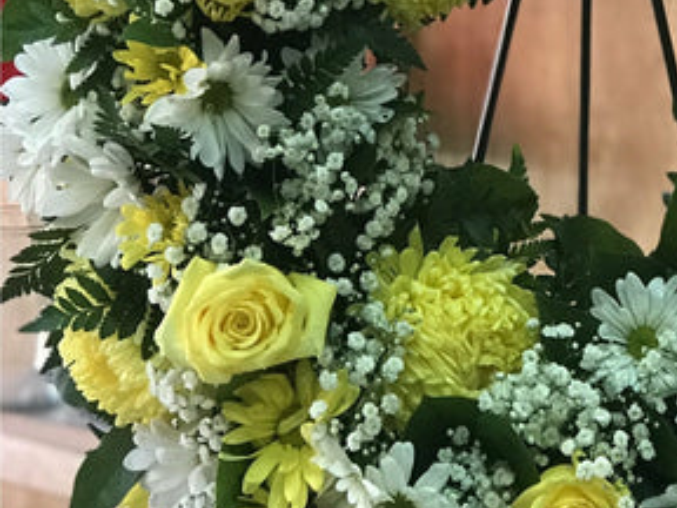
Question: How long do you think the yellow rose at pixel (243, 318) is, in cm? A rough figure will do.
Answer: about 8 centimeters

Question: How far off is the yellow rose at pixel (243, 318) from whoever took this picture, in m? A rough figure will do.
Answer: about 1.21 meters

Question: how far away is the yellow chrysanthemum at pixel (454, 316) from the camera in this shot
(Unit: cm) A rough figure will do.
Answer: about 125 centimeters

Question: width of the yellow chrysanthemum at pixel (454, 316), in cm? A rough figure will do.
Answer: about 8 centimeters

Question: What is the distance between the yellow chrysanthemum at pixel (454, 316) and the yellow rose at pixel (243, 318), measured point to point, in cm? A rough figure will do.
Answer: about 11 centimeters

